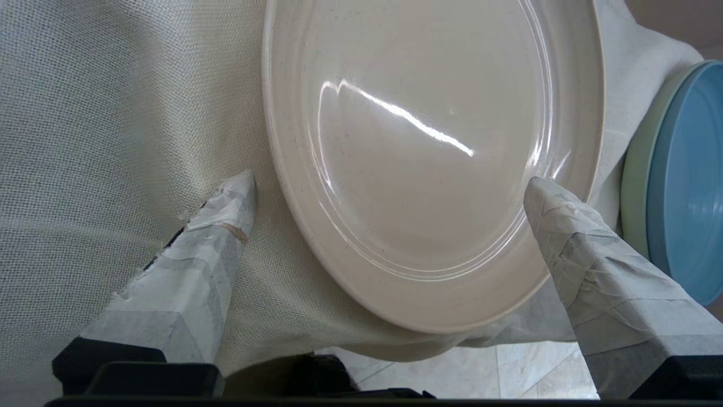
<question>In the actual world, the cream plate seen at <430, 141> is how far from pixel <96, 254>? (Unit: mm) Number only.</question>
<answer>131</answer>
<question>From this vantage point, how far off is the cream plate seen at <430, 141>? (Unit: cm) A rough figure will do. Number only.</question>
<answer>16</answer>
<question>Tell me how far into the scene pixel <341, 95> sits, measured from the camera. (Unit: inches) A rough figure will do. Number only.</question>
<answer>5</answer>
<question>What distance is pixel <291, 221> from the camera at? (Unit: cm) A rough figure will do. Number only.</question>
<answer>12</answer>
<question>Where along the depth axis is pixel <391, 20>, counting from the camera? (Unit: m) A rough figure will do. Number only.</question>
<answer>0.14</answer>
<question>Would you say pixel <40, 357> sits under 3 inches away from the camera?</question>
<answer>no</answer>
